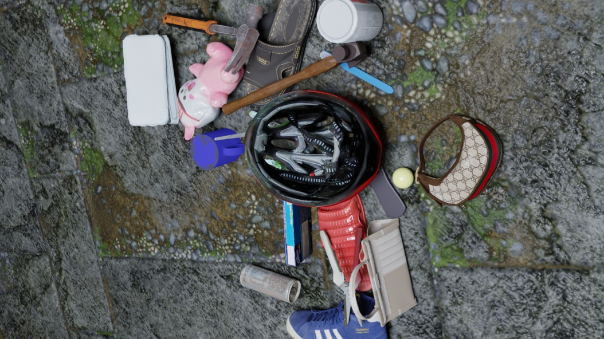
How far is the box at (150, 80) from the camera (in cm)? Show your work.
Edges: (146, 34), (154, 126)
True size parallel to the image plane ≈ 21.0 cm
Size in pixels = √((154 − 146)² + (126 − 34)²) = 92 px
Focal length ≈ 530 px
Depth = focal length × true size ÷ size in pixels = 530 × 21.0 ÷ 92 = 121.0 cm
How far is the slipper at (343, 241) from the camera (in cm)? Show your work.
Edges: (340, 202), (359, 291)
True size parallel to the image plane ≈ 18.6 cm
Size in pixels = √((359 − 340)² + (291 − 202)²) = 91 px
Depth = focal length × true size ÷ size in pixels = 530 × 18.6 ÷ 91 = 108.3 cm
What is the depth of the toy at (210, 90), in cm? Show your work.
Edges: (231, 49), (183, 125)
True size parallel to the image plane ≈ 19.9 cm
Size in pixels = √((231 − 183)² + (125 − 49)²) = 90 px
Depth = focal length × true size ÷ size in pixels = 530 × 19.9 ÷ 90 = 117.2 cm
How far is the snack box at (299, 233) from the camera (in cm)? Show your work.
Edges: (295, 204), (297, 265)
True size parallel to the image plane ≈ 12.9 cm
Size in pixels = √((297 − 295)² + (265 − 204)²) = 61 px
Depth = focal length × true size ÷ size in pixels = 530 × 12.9 ÷ 61 = 112.1 cm
